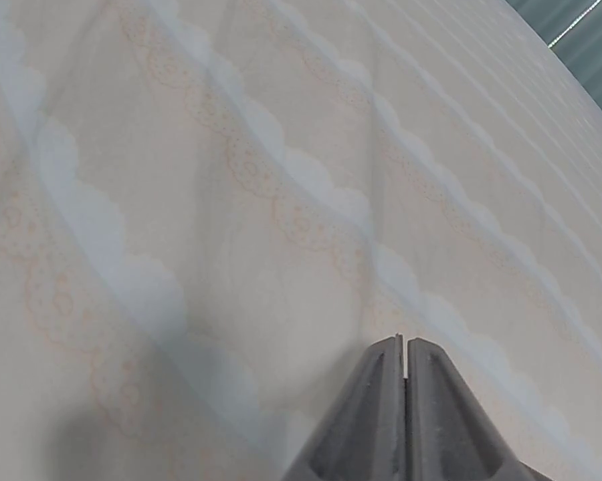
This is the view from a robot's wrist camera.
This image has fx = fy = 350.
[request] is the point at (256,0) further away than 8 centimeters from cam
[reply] Yes
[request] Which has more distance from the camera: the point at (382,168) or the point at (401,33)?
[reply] The point at (401,33) is deeper.
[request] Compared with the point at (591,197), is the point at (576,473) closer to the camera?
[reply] Yes
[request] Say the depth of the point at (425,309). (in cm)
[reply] Roughly 13.5 centimeters from the viewpoint.
